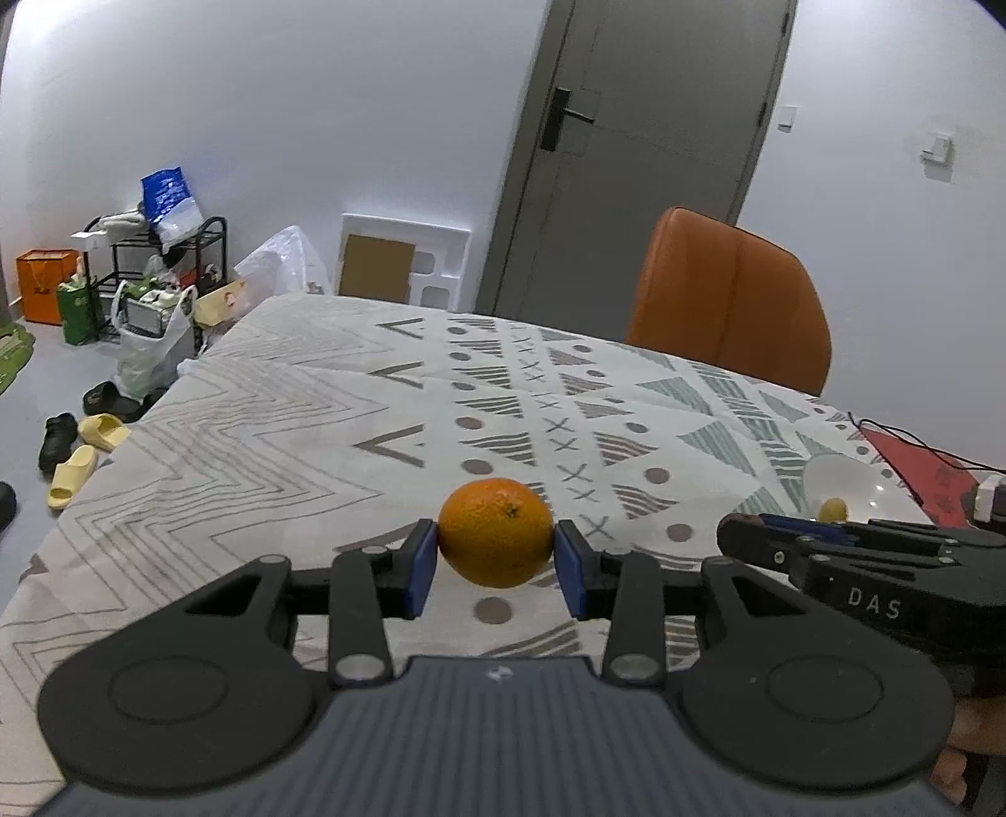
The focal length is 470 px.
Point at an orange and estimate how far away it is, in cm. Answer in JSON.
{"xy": [494, 534], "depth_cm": 14.6}
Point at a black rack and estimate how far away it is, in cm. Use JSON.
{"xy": [211, 234], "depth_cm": 141.5}
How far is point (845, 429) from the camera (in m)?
0.46
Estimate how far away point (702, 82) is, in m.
1.23
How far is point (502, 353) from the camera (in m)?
0.41
